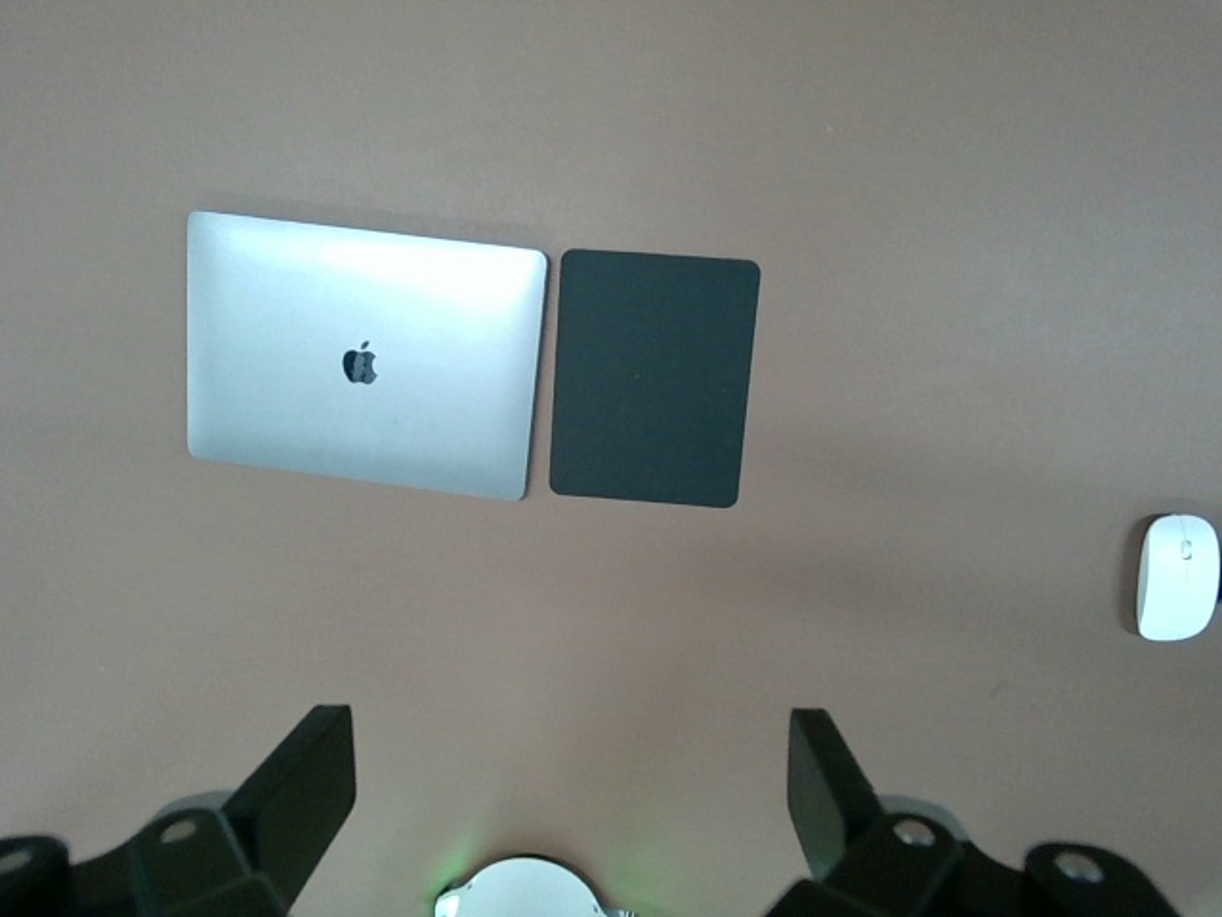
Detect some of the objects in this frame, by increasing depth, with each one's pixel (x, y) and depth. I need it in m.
- white computer mouse: [1179, 577]; 0.612 m
- black mouse pad: [653, 352]; 0.620 m
- silver laptop: [325, 350]; 0.630 m

